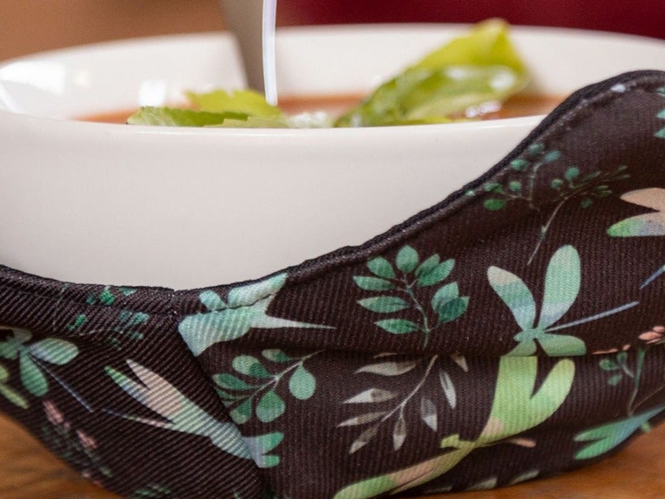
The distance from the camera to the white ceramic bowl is 42.1 cm.
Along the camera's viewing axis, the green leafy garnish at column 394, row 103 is 47.4 cm out.
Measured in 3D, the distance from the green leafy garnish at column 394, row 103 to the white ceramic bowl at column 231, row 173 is 6.1 cm.
